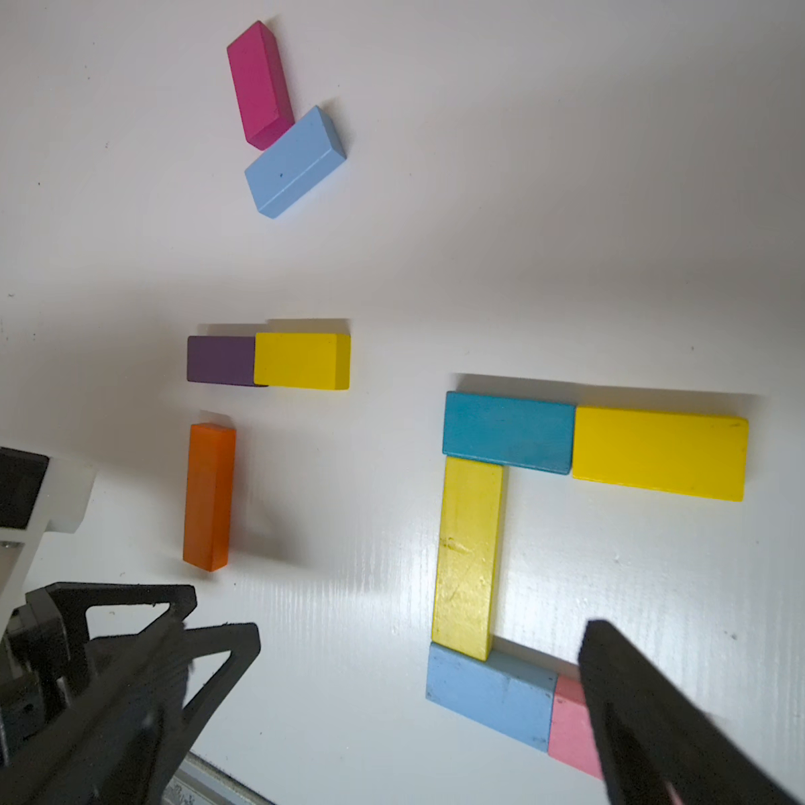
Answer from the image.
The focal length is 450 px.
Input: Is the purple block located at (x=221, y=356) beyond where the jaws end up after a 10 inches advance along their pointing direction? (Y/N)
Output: N
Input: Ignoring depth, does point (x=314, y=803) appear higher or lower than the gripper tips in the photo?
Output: lower
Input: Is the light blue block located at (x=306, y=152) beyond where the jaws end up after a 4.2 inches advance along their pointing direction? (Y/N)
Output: Y
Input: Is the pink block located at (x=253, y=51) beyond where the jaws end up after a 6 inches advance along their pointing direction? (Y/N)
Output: Y
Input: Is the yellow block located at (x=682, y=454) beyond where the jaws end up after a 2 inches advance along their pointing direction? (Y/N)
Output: Y
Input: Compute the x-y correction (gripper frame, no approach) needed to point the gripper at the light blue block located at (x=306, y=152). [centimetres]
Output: left by 4.2 / up by 9.0
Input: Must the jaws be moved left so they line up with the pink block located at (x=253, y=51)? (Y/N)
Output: Y
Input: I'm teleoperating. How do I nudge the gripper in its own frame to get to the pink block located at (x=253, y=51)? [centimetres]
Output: left by 7.7 / up by 14.1 / forward by 26.6
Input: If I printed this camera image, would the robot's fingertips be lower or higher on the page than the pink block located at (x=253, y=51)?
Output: lower
